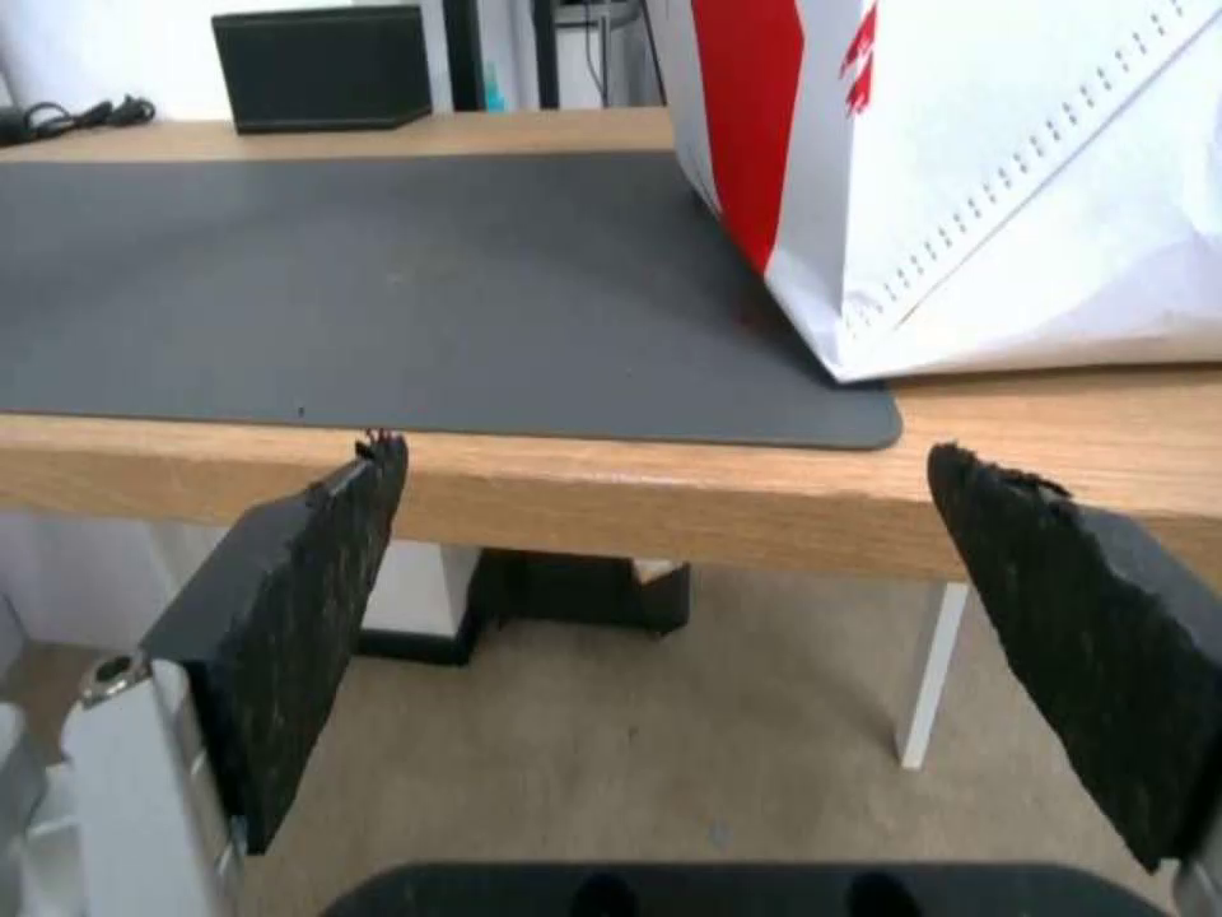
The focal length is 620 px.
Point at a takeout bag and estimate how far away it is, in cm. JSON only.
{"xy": [956, 182], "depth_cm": 19.5}
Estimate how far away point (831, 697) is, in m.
1.130
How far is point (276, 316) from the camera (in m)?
0.308
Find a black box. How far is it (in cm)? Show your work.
Position in the image: (345, 68)
Edges: (224, 75), (427, 64)
Size in the image = sqrt((427 - 224)**2 + (75 - 64)**2) = 203 px
True size ~ 23.2 cm
Depth = focal length * true size / size in the image = 620 * 23.2 / 203 = 70.9 cm
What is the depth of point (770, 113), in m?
0.218
